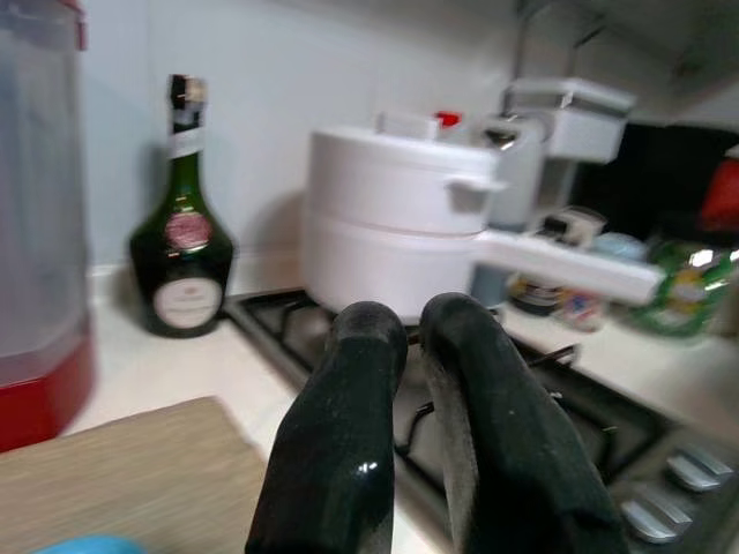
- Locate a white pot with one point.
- [397, 225]
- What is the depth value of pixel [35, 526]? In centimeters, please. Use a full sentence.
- As far as I can tell, pixel [35, 526] is 25.5 cm from the camera.
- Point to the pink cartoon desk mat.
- No pink cartoon desk mat in view, so I can't say.
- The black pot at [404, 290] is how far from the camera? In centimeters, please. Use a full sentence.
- I can't see the black pot here.
